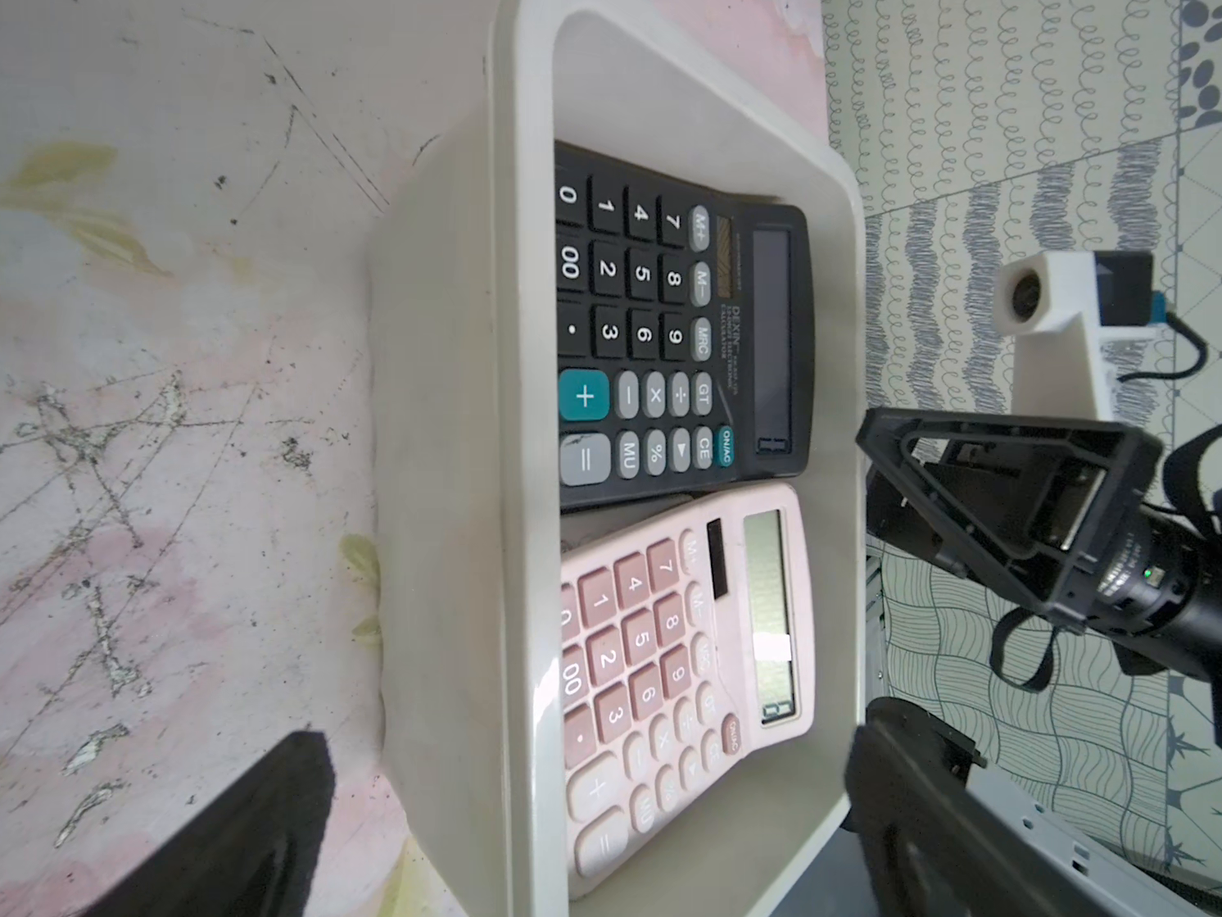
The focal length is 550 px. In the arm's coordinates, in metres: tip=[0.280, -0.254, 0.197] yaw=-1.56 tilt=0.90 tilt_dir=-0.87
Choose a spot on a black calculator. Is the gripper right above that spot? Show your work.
Black calculator: at (685, 270)
Going straight down, the gripper lands at: (281, 600)
Gap right in the picture ≈ 0.116 m
Gap up in the picture ≈ 0.126 m
Picture right, in the arm's axes = (cos(yaw), sin(yaw)) = (cos(-1.56), sin(-1.56)) = (0.011, -1.000)
Picture up, in the arm's axes = (-sin(yaw), cos(yaw)) = (1.000, 0.011)
Move = gap right * picture right + gap up * picture up = 0.116 * (0.011, -1.000) + 0.126 * (1.000, 0.011) = (0.127, -0.115) m
Goal = tip + move = (0.280, -0.254) + (0.127, -0.115) = (0.407, -0.369) m
Length of the move = sqrt(0.127^2 + (-0.115)^2) = 0.171 m
Lined up (within 0.02 m)? 0.171 >= 0.02, so no
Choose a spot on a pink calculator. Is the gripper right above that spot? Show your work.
Pink calculator: at (690, 595)
Going straight down, the gripper lands at: (281, 600)
Gap right in the picture ≈ 0.145 m
Gap up in the picture ≈ -0.005 m
Picture right, in the arm's axes = (cos(yaw), sin(yaw)) = (cos(-1.56), sin(-1.56)) = (0.011, -1.000)
Picture up, in the arm's axes = (-sin(yaw), cos(yaw)) = (1.000, 0.011)
Move = gap right * picture right + gap up * picture up = 0.145 * (0.011, -1.000) + (-0.005) * (1.000, 0.011) = (-0.003, -0.145) m
Goal = tip + move = (0.280, -0.254) + (-0.003, -0.145) = (0.277, -0.399) m
Length of the move = sqrt((-0.003)^2 + (-0.145)^2) = 0.145 m
Lined up (within 0.02 m)? 0.145 >= 0.02, so no
